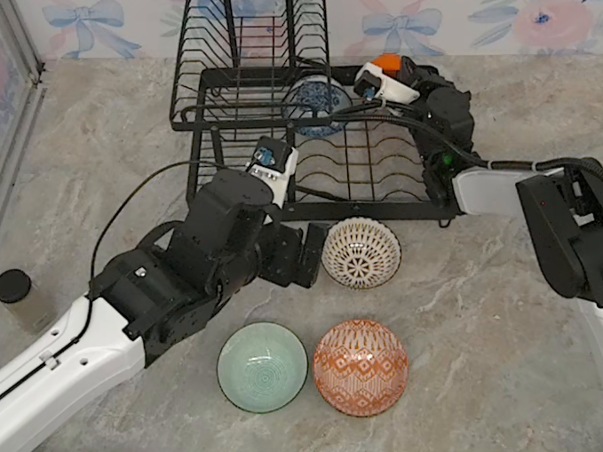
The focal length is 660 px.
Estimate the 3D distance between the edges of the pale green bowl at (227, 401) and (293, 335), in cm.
11.3
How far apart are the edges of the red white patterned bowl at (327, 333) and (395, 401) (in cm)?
11.5
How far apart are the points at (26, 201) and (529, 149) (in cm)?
82.5
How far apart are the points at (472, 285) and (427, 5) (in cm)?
49.4
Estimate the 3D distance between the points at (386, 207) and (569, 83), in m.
0.47
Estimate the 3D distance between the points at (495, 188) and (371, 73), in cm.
27.3
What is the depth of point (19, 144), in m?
1.15
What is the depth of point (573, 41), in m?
1.24
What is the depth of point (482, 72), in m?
1.23
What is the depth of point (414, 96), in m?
0.98
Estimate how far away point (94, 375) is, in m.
0.48
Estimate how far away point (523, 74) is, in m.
1.23
